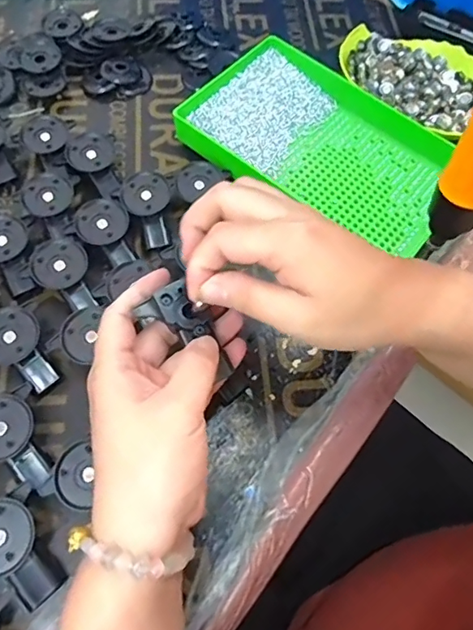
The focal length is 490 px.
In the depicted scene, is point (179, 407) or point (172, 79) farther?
point (172, 79)

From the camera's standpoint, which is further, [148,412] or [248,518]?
[248,518]

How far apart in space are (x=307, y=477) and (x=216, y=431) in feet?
0.23

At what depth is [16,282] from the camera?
380 millimetres

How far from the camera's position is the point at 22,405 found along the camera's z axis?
34.3cm

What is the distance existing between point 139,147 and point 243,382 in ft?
0.82

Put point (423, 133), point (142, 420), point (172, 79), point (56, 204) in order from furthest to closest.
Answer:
point (172, 79), point (423, 133), point (56, 204), point (142, 420)

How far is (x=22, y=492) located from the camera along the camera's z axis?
0.33 metres

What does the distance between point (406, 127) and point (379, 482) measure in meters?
0.35

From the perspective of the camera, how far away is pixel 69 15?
0.50 metres

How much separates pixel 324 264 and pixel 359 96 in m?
0.29

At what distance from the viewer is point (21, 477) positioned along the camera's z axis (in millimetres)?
338

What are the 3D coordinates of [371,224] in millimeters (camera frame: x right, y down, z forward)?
(120, -81, 433)

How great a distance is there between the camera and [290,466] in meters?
0.36

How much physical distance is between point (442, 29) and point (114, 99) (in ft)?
1.24

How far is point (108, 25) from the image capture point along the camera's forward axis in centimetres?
50.0

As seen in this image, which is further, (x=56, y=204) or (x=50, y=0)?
(x=50, y=0)

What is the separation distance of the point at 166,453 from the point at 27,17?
52.3cm

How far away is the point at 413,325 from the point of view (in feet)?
0.89

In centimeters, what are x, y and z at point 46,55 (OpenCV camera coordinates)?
(-19.5, -26.6, 47.8)

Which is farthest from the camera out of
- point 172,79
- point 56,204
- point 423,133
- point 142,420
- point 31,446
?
point 172,79

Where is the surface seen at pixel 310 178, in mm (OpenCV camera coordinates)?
(68, -126, 446)

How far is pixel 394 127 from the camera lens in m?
0.46
